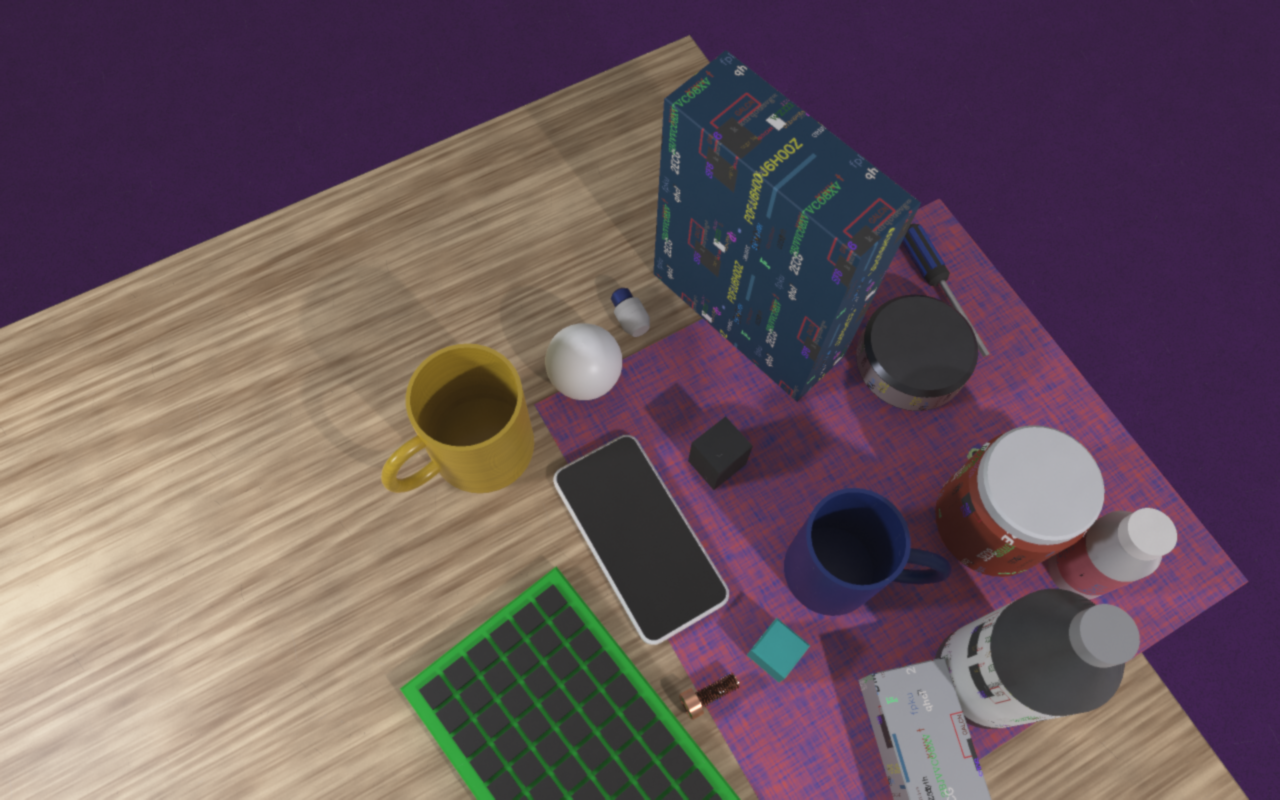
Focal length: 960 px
[request] Would you say the ball @ (583, 361) lies more than 30 cm from where the camera is?
[reply] Yes
[request] Need to know the nearer one: the bottle @ (1114, 552) or the spot at pixel (416, 187).
[reply] The bottle @ (1114, 552)
[request] Determine whether the spot at pixel (901, 798) or the plug @ (630, 312) is closer to the camera.
[reply] The spot at pixel (901, 798)
[request] Estimate the distance from the camera to the mug @ (465, 414). Use cm.
[reply] 72.0 cm
[request] So how far away from us is the spot at pixel (373, 244) in this picture in cm?
[reply] 77.9 cm
